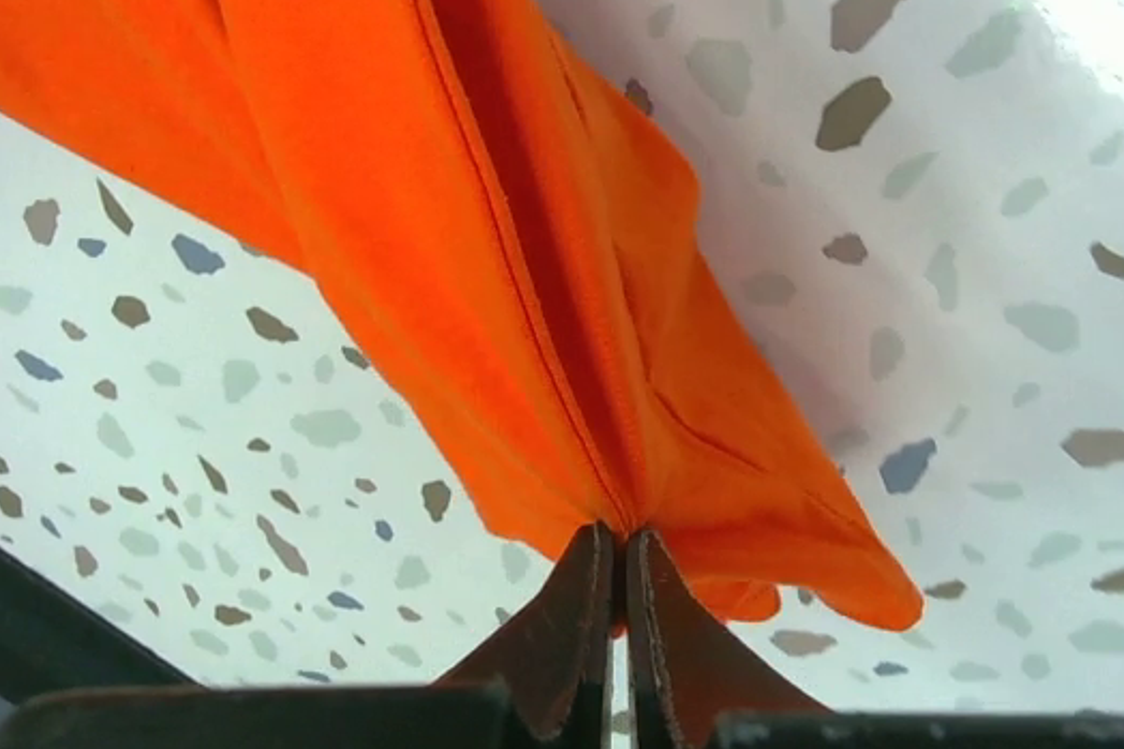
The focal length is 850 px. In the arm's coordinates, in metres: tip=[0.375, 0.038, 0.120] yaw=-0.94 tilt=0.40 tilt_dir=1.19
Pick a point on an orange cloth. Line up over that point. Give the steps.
Orange cloth: at (346, 84)
Where the gripper would land: (690, 357)
Gap right in the image ≈ -0.056 m
Gap up in the image ≈ 0.069 m
Image right, in the arm's axes = (cos(yaw), sin(yaw)) = (cos(-0.94), sin(-0.94)) = (0.590, -0.808)
Image up, in the arm's axes = (-sin(yaw), cos(yaw)) = (0.808, 0.590)
Move = gap right · image right + gap up · image up = -0.056 · (0.590, -0.808) + 0.069 · (0.808, 0.590) = (0.023, 0.086) m
Goal = tip + move = (0.375, 0.038) + (0.023, 0.086) = (0.398, 0.124) m
Distance to move = √(0.023² + 0.086²) = 0.089 m
Lined up to begin with (within 0.02 m)? 0.089 ≥ 0.02, so no
